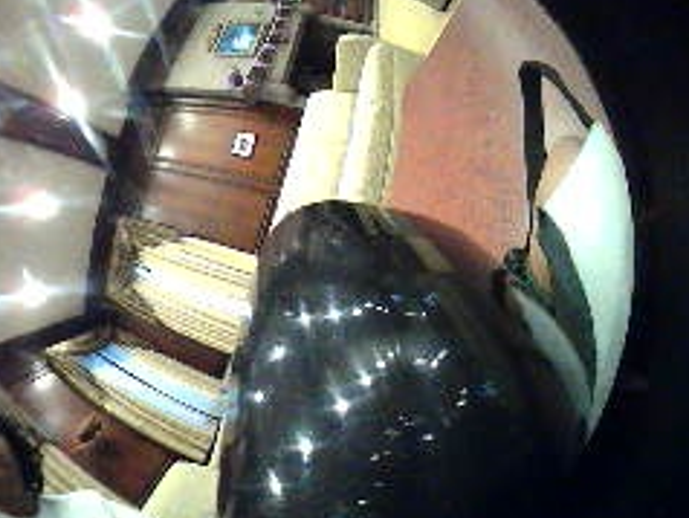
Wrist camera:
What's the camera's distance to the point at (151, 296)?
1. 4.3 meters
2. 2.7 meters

2

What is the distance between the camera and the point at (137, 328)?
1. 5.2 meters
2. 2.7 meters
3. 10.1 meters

2

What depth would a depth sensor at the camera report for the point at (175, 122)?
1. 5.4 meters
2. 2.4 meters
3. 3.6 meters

2

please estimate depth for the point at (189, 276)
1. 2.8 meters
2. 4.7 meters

1

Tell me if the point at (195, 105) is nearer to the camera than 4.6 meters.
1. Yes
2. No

1

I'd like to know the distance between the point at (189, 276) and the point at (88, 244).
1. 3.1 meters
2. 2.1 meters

2

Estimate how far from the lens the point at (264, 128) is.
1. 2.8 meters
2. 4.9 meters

1

